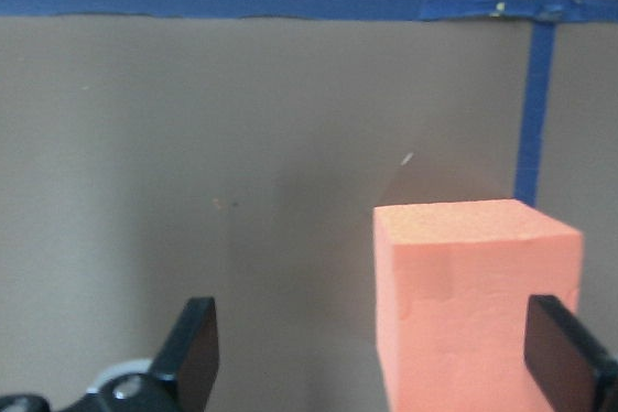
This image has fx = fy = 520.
Relative to the jaws, the side-to-side position of the orange block at [459, 264] is three centimetres to the right.
The depth of the orange block at [459, 264] is sixteen centimetres.
